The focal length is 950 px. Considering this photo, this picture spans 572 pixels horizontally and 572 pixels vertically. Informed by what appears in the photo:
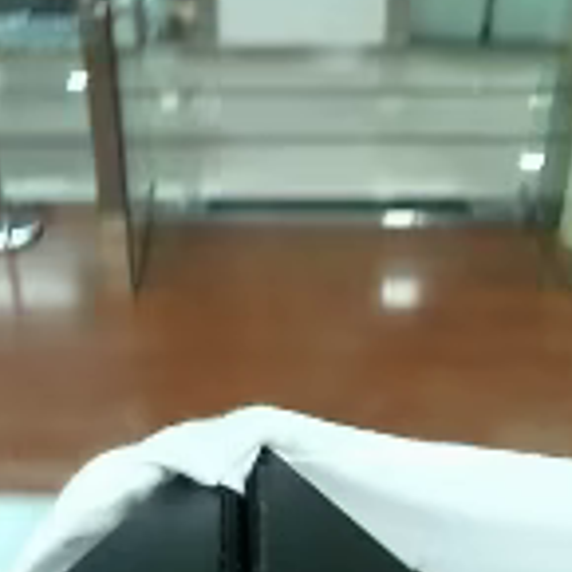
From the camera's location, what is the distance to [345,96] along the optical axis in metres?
1.184

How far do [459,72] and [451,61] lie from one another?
0.018 metres

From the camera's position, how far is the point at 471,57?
116.6cm

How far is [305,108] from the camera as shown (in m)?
1.187

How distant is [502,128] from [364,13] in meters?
0.228

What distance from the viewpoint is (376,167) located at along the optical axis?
1.227 metres

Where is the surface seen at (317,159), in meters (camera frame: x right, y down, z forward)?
(0.040, -0.161, 1.219)

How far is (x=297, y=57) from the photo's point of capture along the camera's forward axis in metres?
1.155

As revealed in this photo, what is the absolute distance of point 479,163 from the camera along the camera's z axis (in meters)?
1.229

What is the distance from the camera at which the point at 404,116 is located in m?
1.198

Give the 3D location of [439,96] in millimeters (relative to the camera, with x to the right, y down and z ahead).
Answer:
(189, -233, 1188)

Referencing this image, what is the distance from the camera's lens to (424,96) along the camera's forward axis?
1188 millimetres

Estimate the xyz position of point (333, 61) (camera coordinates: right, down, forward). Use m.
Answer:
(0.057, -0.271, 1.161)

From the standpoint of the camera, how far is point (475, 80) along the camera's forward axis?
117.9 centimetres
